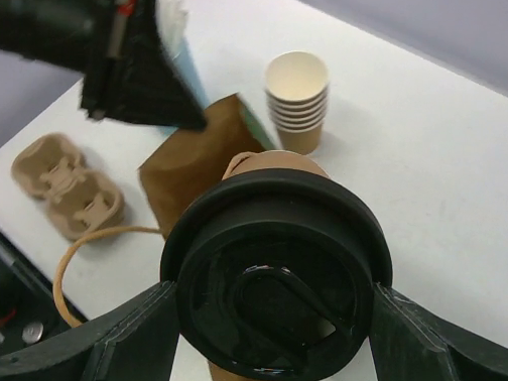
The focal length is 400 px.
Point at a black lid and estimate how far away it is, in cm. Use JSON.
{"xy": [275, 284], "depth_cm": 13.8}
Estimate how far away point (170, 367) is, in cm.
12.3
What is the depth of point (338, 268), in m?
0.133
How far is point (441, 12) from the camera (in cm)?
65.8
